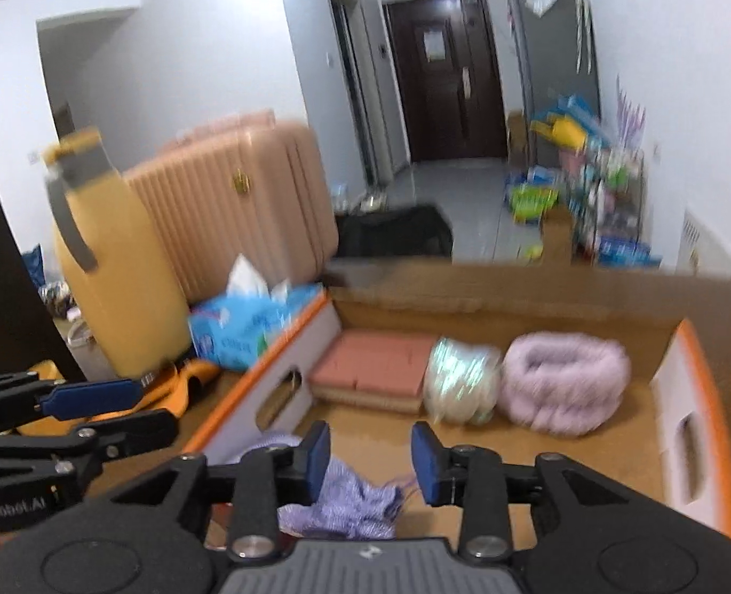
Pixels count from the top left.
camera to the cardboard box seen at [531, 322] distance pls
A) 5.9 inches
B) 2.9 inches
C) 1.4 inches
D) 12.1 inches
D
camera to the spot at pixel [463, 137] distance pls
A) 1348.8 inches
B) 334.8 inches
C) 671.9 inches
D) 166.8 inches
D
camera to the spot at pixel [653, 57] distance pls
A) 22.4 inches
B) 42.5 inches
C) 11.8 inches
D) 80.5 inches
B
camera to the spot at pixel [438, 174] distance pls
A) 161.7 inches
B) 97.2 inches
A
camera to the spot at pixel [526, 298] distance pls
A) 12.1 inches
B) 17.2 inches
B
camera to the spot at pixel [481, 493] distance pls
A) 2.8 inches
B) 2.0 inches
A
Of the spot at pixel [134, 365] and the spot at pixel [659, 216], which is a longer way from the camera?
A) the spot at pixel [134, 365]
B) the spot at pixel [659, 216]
B
